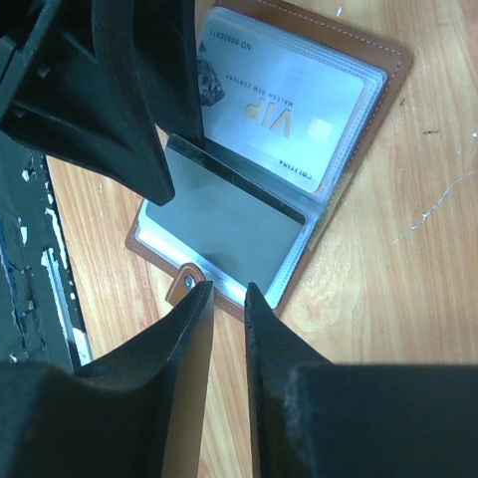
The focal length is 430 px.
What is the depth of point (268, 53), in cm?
20.0
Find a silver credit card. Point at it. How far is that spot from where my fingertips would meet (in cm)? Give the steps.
Where the fingertips would meet: pixel (226, 293), depth ~ 14.9 cm
Silver credit card: pixel (283, 89), depth ~ 20.0 cm
Forward = object depth - fingertip depth = 20.0 - 14.9 = 5.1 cm
Right of the fingertips ~ 2.5 cm
Down from the fingertips ~ -8.8 cm
Distance = sqrt(forward**2 + right**2 + down**2) = sqrt(5.1**2 + 2.5**2 + (-8.8)**2) = 10.5 cm
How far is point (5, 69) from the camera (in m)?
0.143
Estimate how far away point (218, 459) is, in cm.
27.3
